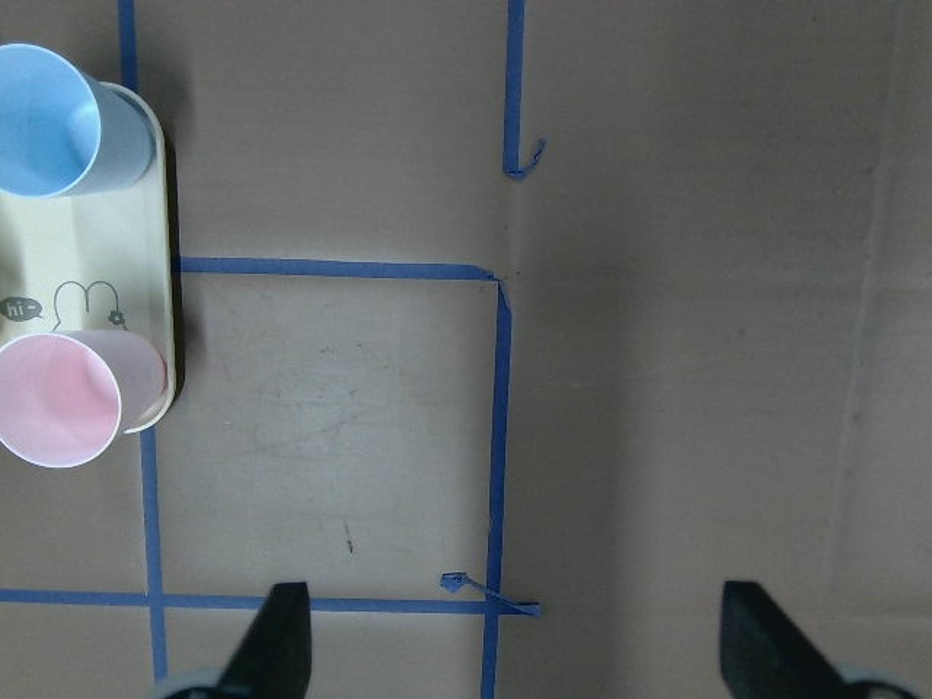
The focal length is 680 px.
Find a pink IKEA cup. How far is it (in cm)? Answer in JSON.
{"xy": [82, 386], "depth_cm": 44.3}
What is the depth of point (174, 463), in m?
0.47
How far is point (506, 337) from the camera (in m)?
0.45
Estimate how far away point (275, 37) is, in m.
0.42
